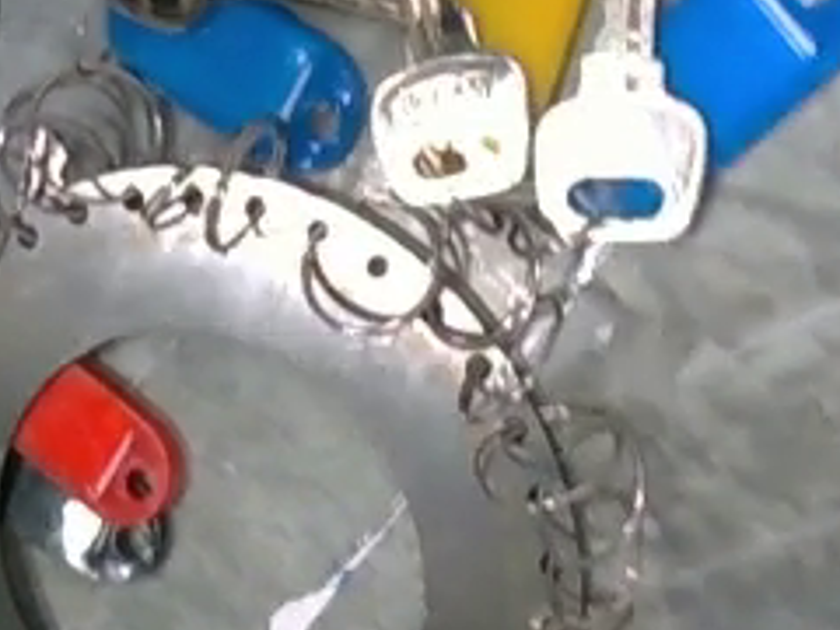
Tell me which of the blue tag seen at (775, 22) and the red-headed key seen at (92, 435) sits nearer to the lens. blue tag
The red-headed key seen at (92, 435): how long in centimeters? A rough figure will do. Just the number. 3
